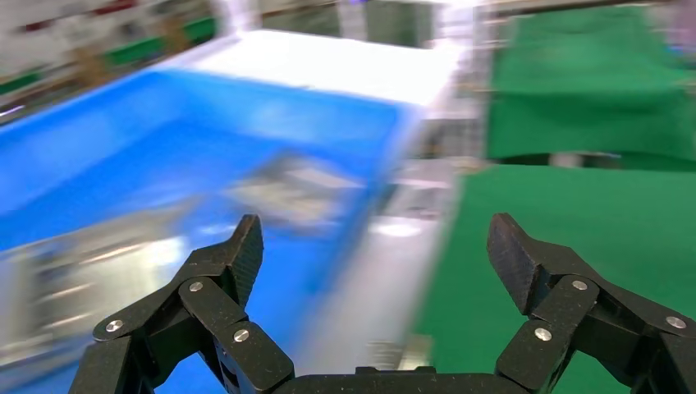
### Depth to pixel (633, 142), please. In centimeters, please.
96.7cm, roughly.

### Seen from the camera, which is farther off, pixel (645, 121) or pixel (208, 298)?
Looks like pixel (645, 121).

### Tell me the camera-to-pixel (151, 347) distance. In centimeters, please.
Close to 9.7cm.

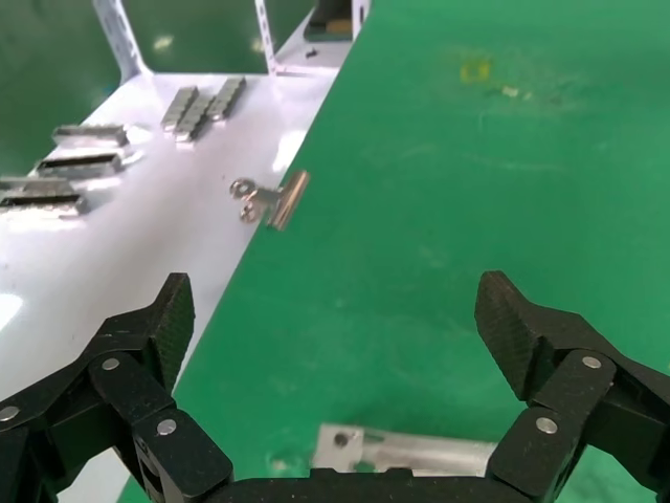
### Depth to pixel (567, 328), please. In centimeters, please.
12.5cm, roughly.

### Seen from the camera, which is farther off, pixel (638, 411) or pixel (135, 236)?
Looks like pixel (135, 236).

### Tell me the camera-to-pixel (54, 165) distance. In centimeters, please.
Close to 58.6cm.

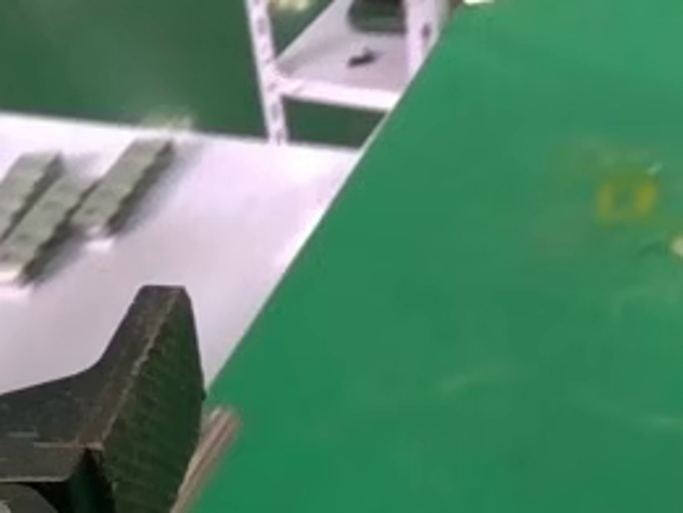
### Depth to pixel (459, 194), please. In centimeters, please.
60.7cm, roughly.

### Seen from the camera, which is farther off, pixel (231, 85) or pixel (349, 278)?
Looks like pixel (231, 85).

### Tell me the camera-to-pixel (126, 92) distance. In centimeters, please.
Close to 229.8cm.

